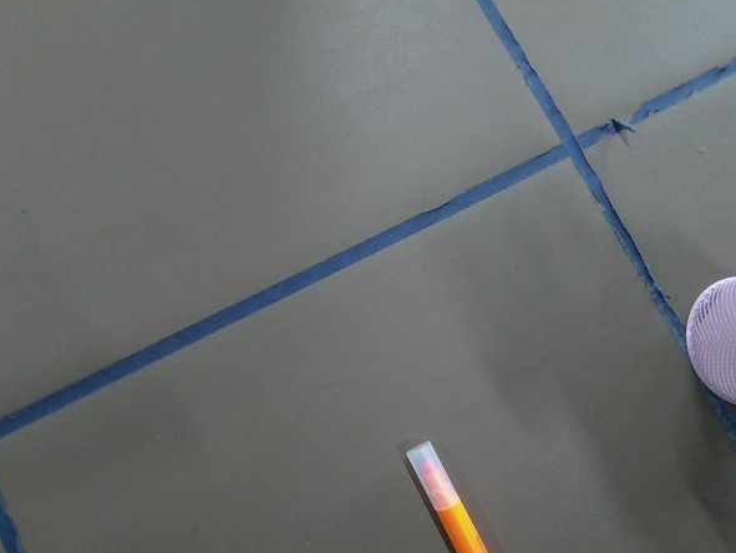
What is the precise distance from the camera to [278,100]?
0.366 meters

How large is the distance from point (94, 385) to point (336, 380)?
5.42 inches

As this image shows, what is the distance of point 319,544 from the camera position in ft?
1.064

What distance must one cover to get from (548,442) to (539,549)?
0.201 ft

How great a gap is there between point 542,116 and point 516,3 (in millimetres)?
82

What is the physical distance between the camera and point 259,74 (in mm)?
368

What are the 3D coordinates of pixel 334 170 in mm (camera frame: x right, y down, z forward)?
(-21, -66, 362)

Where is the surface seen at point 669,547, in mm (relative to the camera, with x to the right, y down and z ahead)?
(179, 161, 340)

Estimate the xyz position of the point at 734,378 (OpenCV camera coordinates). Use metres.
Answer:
(0.214, 0.059, 0.336)

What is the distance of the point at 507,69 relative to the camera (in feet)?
1.260

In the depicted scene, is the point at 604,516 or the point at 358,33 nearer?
the point at 604,516

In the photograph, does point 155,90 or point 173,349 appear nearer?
point 173,349

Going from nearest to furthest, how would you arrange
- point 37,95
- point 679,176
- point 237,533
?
point 237,533
point 37,95
point 679,176

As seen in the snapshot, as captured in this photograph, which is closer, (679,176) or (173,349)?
(173,349)

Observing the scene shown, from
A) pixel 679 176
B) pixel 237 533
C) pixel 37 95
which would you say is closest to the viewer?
pixel 237 533

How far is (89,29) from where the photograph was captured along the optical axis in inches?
14.30

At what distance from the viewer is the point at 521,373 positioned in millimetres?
351

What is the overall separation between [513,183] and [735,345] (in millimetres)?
159

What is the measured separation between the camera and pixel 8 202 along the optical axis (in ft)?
1.119

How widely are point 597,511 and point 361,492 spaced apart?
141mm

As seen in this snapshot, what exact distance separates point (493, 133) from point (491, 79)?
0.038 meters

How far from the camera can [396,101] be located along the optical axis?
14.70 inches

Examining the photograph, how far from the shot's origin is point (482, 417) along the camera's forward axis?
1.129ft
